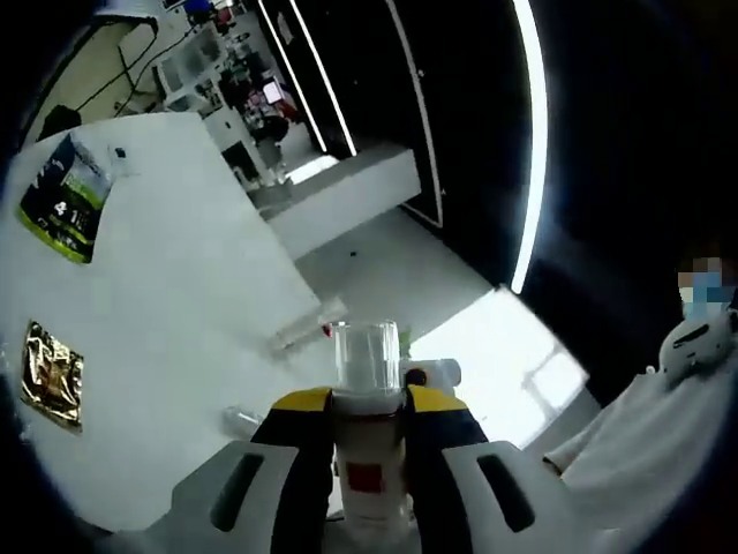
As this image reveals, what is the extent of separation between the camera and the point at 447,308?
2929 mm

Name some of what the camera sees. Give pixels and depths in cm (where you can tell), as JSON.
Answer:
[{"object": "gold foil sachet", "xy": [49, 375]}, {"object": "red label", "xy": [366, 478]}, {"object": "green packet", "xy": [58, 202]}, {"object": "table", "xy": [173, 323], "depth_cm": 22.1}]

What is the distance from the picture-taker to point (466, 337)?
263.9 centimetres

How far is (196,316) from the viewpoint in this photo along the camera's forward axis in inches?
10.98

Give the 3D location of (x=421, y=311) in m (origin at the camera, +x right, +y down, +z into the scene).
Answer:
(0.600, 0.422, 2.979)

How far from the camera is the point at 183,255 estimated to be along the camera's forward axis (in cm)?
30.9

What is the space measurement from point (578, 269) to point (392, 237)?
277.6cm

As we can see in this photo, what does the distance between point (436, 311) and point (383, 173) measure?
74.97 inches

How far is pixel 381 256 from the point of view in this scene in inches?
144.16

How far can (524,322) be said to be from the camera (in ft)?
8.366

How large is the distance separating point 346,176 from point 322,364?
2.654 m

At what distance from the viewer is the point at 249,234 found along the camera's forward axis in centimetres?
76.1

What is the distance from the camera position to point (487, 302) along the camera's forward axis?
112.10 inches

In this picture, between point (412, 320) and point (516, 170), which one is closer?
point (516, 170)

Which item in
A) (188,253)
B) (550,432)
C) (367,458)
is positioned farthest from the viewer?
(550,432)

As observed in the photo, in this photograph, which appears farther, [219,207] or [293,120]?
[293,120]

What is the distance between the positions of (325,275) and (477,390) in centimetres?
259.4

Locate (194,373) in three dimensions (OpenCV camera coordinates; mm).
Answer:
(-210, 113, 214)
